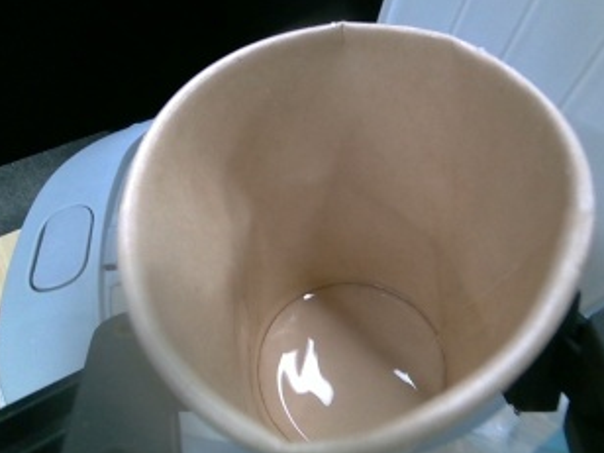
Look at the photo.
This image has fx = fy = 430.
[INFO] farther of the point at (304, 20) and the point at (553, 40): the point at (304, 20)
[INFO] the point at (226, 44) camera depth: 155 centimeters
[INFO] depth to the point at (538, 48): 13 centimeters
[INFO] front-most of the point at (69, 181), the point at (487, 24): the point at (487, 24)
